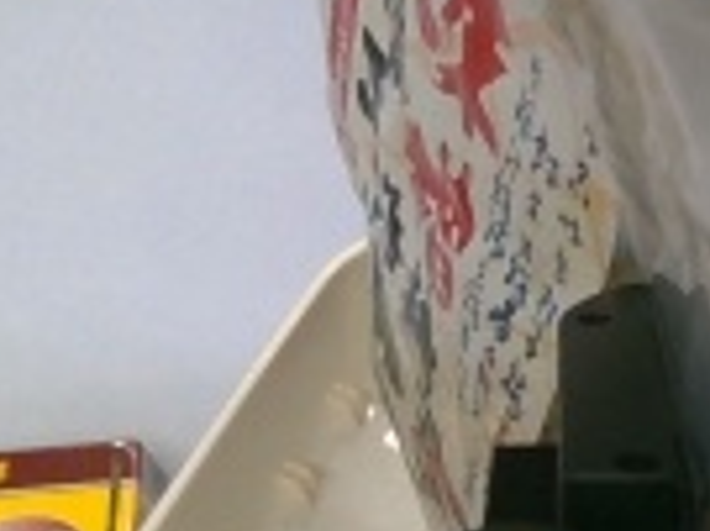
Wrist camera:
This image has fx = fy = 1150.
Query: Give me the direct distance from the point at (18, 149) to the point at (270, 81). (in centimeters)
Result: Between the point at (18, 149) and the point at (270, 81), the distance is 8.1 cm.
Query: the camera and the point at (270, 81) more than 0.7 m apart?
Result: no
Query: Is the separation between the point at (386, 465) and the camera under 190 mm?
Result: no
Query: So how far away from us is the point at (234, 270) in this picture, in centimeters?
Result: Along the camera's viewing axis, the point at (234, 270) is 36.0 cm out.
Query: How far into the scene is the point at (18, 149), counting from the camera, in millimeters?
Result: In camera coordinates, the point at (18, 149) has a depth of 394 mm.
